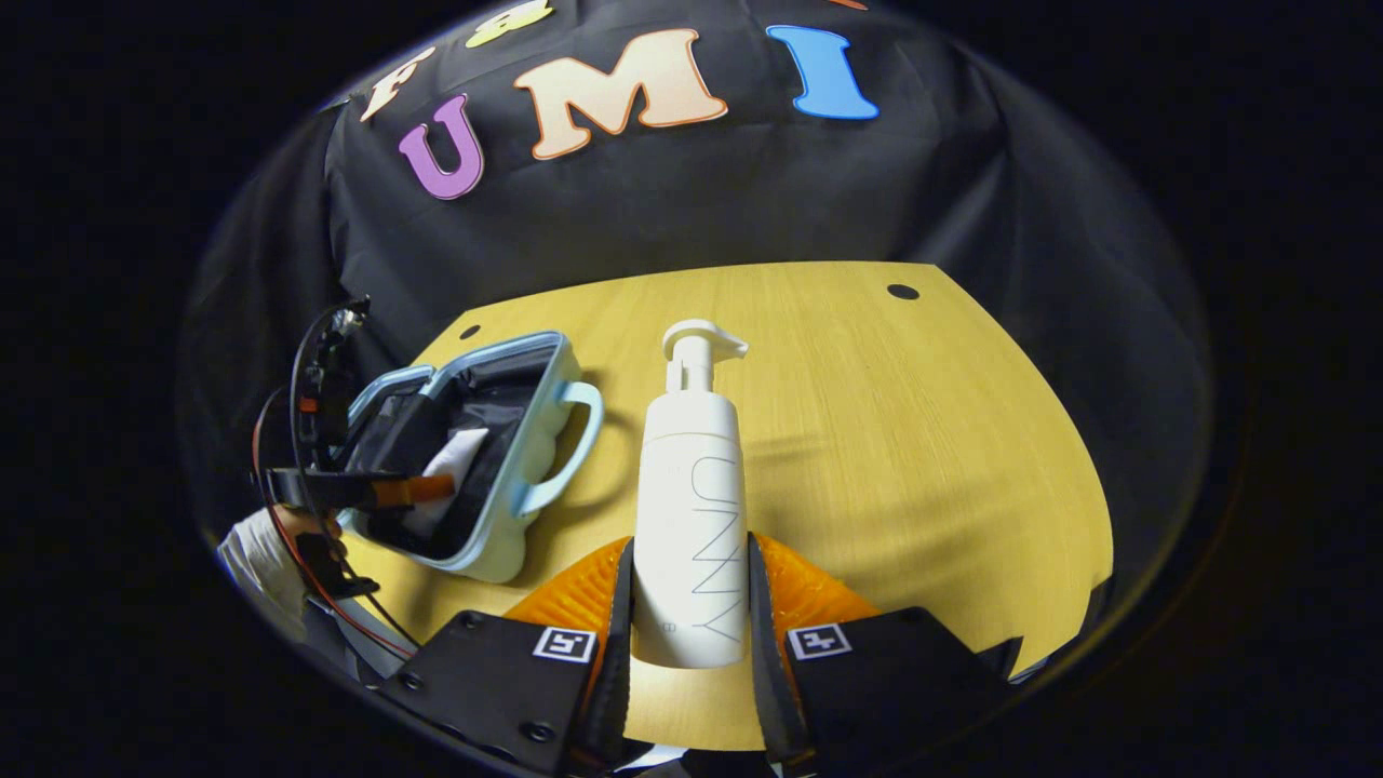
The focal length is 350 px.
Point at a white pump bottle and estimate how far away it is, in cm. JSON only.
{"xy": [692, 486], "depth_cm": 12.7}
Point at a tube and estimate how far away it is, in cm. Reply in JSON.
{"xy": [454, 459], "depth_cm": 34.8}
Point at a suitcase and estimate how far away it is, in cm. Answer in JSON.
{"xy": [508, 530], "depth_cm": 24.6}
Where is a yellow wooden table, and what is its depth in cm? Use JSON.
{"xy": [918, 454], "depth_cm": 28.6}
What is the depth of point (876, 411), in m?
0.336
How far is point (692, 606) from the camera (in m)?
0.097
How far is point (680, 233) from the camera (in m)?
0.632
